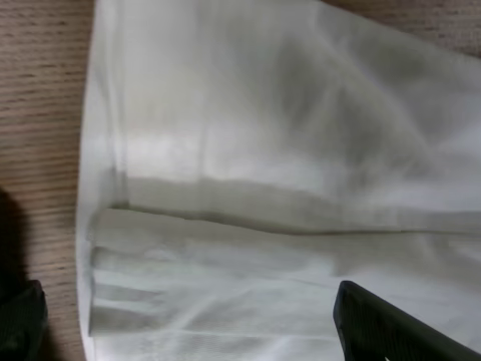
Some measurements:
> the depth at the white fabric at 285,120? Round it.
11 cm
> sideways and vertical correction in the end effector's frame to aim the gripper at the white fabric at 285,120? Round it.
3 cm to the right, 4 cm up
